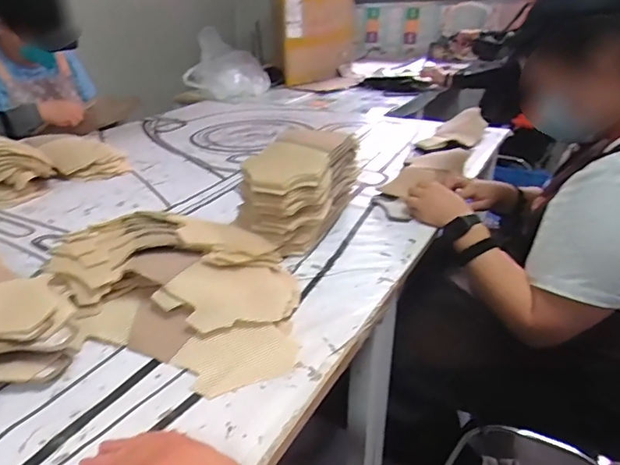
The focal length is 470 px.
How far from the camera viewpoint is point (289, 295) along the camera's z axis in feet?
2.126

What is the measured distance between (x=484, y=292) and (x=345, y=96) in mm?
1580

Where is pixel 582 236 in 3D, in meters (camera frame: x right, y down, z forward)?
(0.401, 0.006, 0.730)

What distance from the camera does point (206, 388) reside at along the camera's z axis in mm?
518

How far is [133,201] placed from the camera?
1.017m

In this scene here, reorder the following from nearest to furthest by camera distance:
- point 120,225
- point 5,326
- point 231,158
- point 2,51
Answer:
1. point 5,326
2. point 120,225
3. point 231,158
4. point 2,51

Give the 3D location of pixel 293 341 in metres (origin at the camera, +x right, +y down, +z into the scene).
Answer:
(-0.022, 0.139, 0.601)

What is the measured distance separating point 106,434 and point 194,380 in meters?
0.105

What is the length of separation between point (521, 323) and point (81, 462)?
671mm

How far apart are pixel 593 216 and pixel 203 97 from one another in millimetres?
1890

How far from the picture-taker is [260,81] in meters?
2.316

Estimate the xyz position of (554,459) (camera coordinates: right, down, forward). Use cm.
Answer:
(55.1, 51.6, 111.6)

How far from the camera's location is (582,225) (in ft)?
2.405

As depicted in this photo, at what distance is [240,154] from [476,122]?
2.458ft

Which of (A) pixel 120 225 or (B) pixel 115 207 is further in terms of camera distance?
(B) pixel 115 207

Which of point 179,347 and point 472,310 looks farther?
point 472,310

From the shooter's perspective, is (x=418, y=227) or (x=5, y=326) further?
(x=418, y=227)

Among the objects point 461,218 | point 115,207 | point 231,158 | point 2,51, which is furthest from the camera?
point 2,51

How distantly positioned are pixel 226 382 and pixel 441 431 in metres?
0.713

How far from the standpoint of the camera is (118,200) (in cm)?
101.9

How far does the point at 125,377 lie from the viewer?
0.533 meters

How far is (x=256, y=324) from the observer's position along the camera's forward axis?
0.600 metres

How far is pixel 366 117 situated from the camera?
182.6 centimetres
